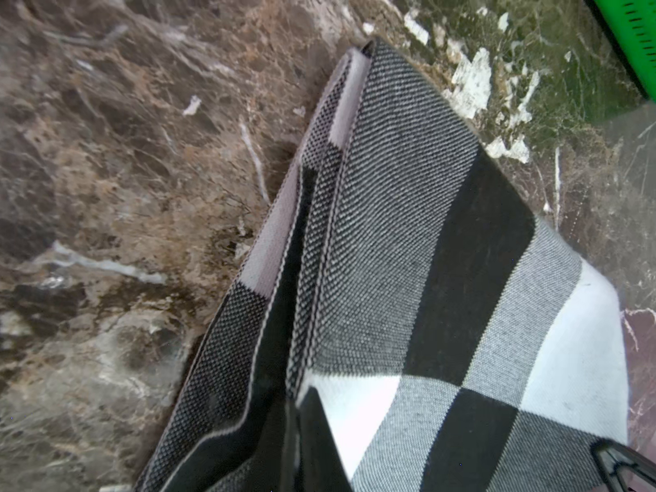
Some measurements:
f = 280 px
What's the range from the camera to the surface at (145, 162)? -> about 0.103 metres
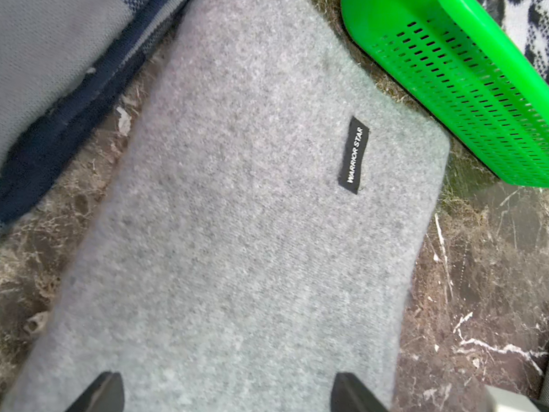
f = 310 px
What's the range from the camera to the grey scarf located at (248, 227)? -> about 0.178 metres
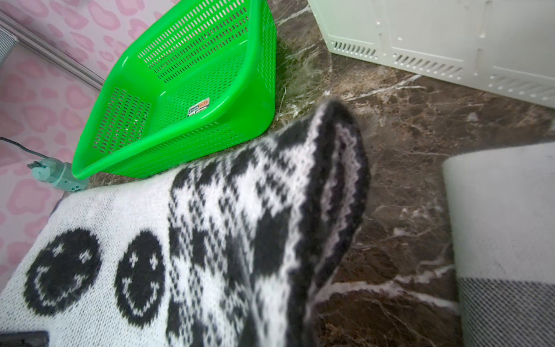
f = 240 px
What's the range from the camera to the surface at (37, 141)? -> about 0.644 metres
